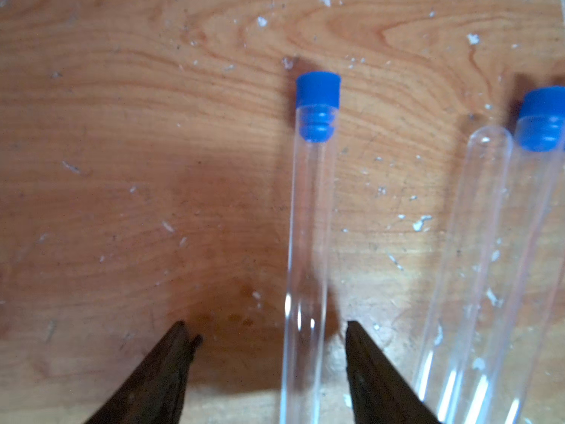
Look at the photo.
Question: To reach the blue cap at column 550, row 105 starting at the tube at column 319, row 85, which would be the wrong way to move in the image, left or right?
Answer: left

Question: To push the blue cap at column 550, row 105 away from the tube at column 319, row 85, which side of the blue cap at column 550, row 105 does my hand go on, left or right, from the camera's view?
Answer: left

